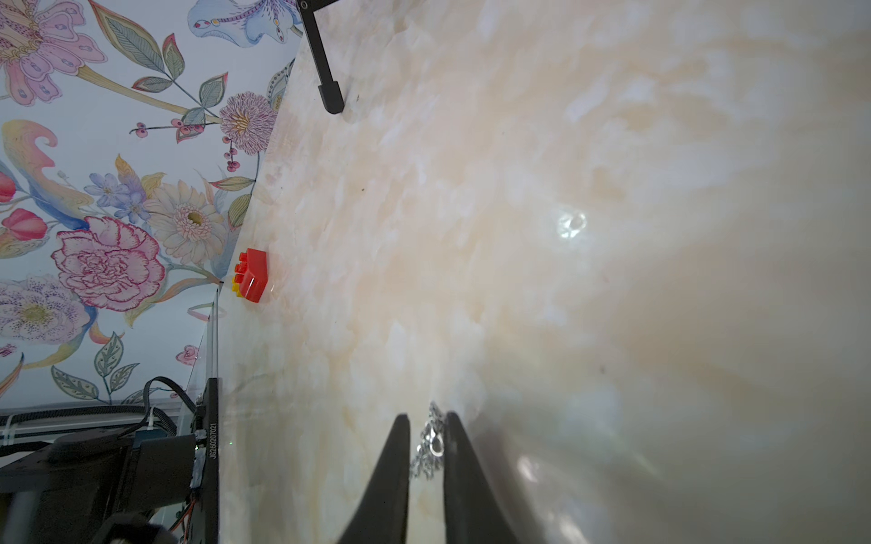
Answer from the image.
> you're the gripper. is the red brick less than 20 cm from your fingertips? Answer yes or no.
no
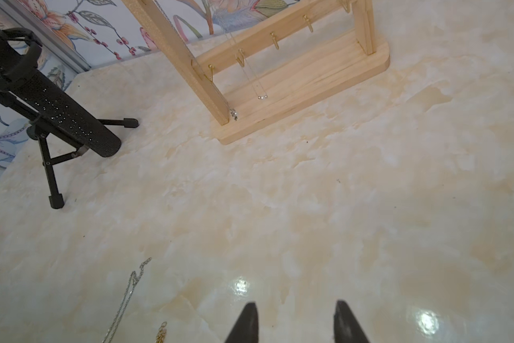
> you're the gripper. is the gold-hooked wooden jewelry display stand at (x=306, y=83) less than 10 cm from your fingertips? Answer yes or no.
no
